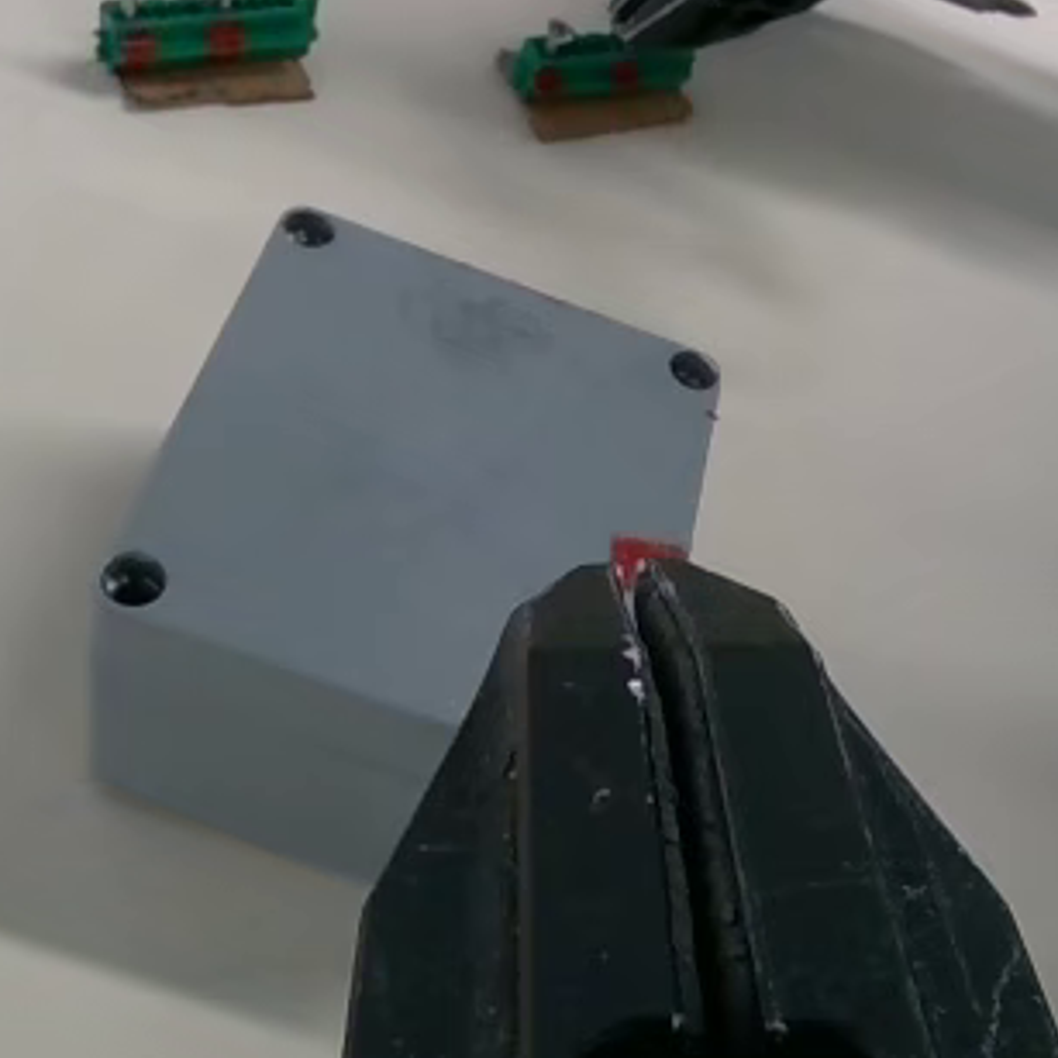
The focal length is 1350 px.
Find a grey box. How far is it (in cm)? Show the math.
Position in the image: (411, 435)
Opposite edges: (283, 849), (500, 279)
Span in pixels = sqrt((500 - 283)^2 + (849 - 279)^2) = 610 px
Real span: about 9.2 cm
Depth = focal length * real span / span in pixels = 1350 * 9.2 / 610 = 20.4 cm
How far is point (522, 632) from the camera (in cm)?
8.1
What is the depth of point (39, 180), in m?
0.27
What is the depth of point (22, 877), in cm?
18.7
